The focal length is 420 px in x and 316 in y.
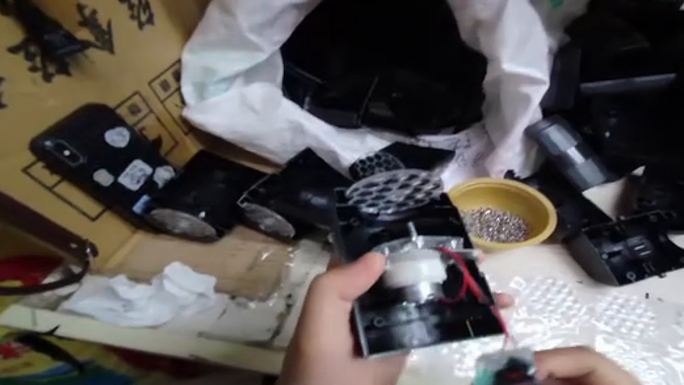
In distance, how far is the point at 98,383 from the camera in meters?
0.862

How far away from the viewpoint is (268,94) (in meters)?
0.438

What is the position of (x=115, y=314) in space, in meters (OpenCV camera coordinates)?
(-0.178, 0.132, 0.356)

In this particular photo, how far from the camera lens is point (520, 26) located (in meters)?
0.344

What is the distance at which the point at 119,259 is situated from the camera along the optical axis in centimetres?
40.2

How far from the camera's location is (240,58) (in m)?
0.427

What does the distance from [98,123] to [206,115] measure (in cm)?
10.4

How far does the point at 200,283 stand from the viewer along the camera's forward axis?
0.365m

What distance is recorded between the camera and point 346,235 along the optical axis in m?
0.204

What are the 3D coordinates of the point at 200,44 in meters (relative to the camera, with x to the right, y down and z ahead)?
(-0.126, -0.180, 0.429)

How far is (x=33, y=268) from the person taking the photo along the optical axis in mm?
516

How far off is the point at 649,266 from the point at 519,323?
0.155 metres

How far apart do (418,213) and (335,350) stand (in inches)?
4.32

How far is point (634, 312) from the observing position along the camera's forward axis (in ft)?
1.085

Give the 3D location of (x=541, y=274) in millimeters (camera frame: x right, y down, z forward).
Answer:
(194, 105, 369)

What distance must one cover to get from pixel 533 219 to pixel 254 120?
304 millimetres

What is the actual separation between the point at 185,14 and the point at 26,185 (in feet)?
0.846
